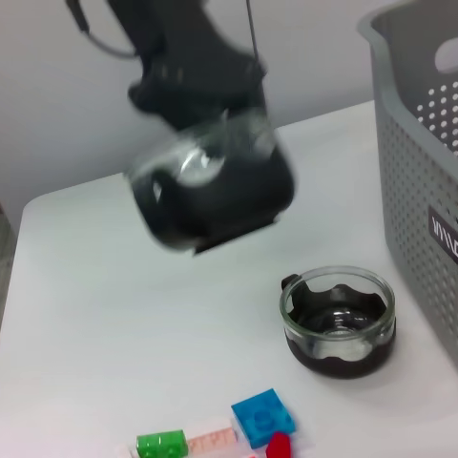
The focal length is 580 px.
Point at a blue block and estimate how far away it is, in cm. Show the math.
Location: (261, 414)
Opposite edges: (241, 429), (284, 408)
Size in pixels = √((284 - 241)² + (429 - 408)²) = 48 px
Physical size ≈ 3.1 cm
Depth = focal length × physical size / size in pixels = 580 × 3.1 / 48 = 37.5 cm
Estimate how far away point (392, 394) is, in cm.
37.9
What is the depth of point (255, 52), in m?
0.74
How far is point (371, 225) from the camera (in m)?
0.53
